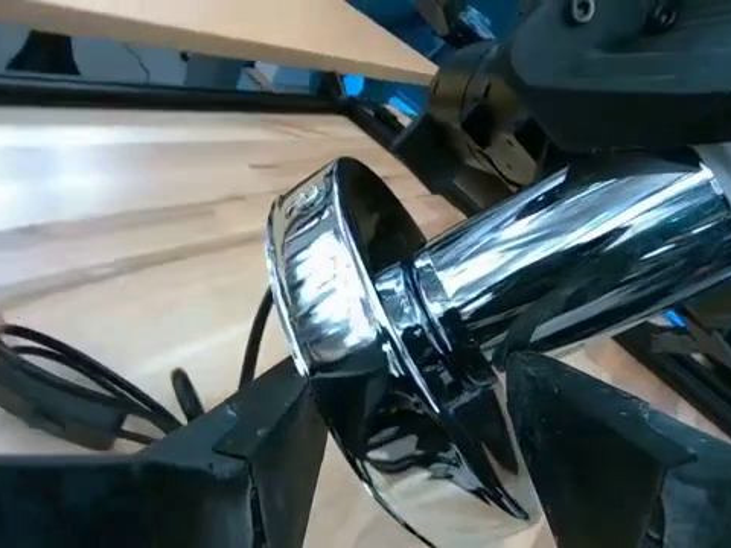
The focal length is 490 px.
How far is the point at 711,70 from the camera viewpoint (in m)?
0.089

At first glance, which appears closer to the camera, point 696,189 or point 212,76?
point 696,189

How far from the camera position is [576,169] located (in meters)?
0.107

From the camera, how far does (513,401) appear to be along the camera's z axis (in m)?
0.097

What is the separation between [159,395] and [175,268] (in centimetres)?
10.9

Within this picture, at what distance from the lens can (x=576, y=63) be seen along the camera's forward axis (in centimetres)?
10.2

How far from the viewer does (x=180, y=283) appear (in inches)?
13.56

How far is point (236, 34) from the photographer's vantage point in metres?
0.612

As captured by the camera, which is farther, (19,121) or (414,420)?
(19,121)

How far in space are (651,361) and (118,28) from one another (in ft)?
2.253

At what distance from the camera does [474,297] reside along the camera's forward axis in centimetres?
10.3

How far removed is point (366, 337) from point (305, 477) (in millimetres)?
25

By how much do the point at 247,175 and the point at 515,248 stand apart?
434mm

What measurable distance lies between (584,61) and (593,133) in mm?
15

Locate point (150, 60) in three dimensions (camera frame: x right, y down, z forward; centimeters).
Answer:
(-22.9, -22.7, 52.1)

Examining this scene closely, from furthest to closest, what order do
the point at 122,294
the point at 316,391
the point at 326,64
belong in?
the point at 326,64 → the point at 122,294 → the point at 316,391

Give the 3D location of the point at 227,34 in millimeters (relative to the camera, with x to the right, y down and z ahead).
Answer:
(-167, -290, 595)

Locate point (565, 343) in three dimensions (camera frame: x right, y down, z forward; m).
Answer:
(0.043, 0.015, 0.106)

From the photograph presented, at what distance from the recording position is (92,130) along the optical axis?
1.411 ft

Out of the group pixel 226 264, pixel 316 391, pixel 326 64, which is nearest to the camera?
pixel 316 391

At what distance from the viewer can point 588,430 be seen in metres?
0.070

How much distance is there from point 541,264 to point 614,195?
20mm

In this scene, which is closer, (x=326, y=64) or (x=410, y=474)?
(x=410, y=474)
